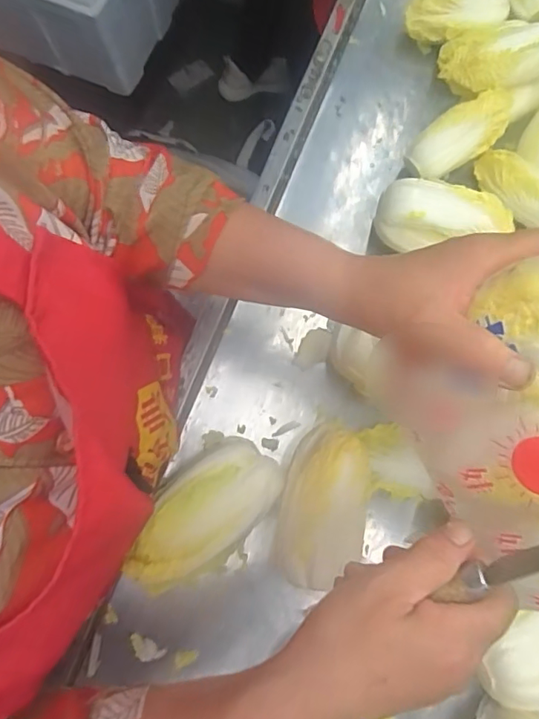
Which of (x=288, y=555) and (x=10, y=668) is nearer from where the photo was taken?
(x=10, y=668)

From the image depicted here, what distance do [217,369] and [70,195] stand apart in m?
0.243

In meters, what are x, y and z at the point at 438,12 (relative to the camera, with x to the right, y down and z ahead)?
(0.183, -0.377, 0.543)

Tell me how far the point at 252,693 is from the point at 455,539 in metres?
0.124

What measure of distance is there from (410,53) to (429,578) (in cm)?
57.3

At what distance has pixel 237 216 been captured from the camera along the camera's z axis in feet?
1.054

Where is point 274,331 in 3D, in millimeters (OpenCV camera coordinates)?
(6, -31, 515)

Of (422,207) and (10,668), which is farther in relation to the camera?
(422,207)

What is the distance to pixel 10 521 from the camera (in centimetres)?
23.4

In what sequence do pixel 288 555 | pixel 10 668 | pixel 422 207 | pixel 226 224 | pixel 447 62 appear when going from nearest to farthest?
pixel 10 668, pixel 226 224, pixel 288 555, pixel 422 207, pixel 447 62

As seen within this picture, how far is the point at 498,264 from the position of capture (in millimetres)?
264

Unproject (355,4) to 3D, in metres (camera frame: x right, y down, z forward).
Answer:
(0.097, -0.401, 0.565)

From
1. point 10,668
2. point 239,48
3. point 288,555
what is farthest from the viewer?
point 239,48

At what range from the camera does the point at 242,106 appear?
1.444m

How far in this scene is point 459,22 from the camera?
1.794ft

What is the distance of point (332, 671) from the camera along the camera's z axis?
24.6 centimetres

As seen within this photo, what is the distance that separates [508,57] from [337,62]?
18.4cm

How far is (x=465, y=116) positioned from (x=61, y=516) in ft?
1.618

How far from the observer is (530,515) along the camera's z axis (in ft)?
0.907

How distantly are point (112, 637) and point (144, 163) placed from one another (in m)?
0.390

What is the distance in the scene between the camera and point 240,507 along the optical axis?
0.414 m

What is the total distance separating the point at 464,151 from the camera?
1.668 feet

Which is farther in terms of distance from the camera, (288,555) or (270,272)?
(288,555)
